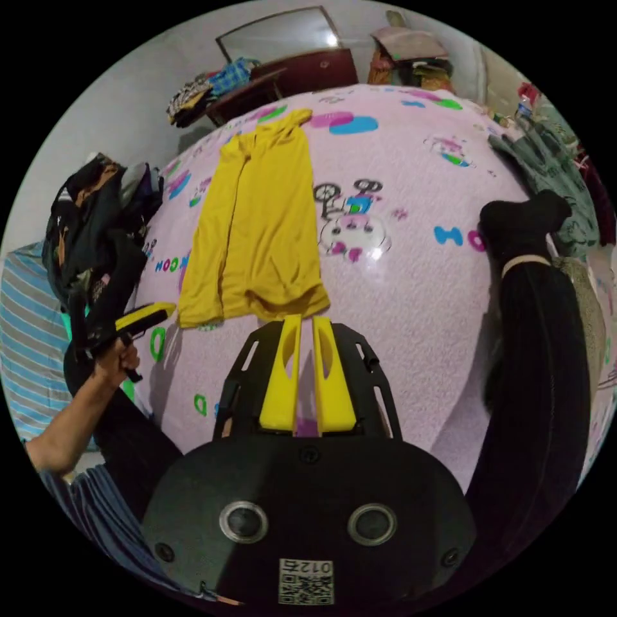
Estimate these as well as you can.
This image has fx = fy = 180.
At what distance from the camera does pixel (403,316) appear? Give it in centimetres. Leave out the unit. 19.2
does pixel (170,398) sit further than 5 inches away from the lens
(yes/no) yes
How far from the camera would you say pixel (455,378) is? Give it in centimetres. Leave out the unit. 16.1
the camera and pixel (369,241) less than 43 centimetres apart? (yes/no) yes
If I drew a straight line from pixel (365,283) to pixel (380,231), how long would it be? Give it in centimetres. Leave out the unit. 7.8
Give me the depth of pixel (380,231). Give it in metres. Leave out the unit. 0.216
